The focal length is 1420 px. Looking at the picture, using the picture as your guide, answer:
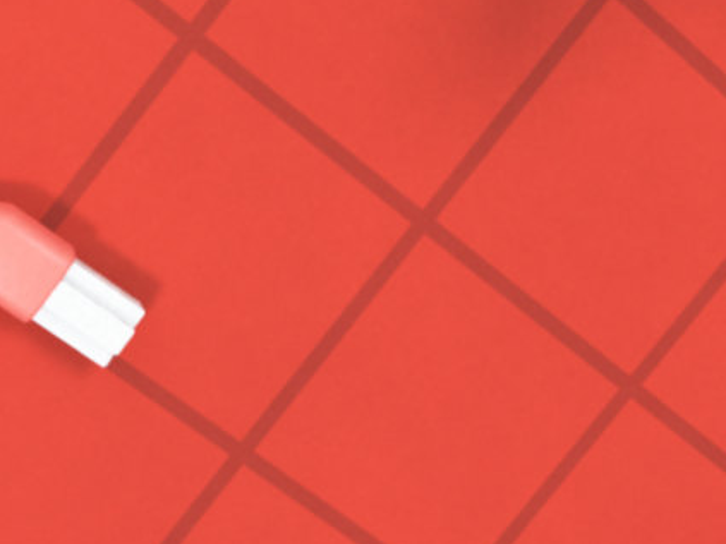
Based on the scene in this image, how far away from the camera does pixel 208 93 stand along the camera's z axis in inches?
9.44

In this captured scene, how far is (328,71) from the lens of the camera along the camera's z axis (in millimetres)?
244

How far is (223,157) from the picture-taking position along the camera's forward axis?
0.796 ft

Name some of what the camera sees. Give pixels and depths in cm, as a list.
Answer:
- plug (40, 278): 22.7 cm

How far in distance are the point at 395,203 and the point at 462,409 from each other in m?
0.041

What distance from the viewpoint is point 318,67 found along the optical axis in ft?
0.800

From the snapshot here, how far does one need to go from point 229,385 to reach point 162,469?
1.9 centimetres

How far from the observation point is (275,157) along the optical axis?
24.5cm

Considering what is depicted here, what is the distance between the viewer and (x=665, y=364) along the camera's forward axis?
0.895 feet

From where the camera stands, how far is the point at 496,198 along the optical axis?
25.7cm

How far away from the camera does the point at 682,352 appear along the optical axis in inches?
10.75

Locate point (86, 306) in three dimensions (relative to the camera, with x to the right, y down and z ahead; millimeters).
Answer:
(-45, 6, 231)

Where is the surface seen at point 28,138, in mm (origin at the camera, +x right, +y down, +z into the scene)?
(-56, -22, 233)
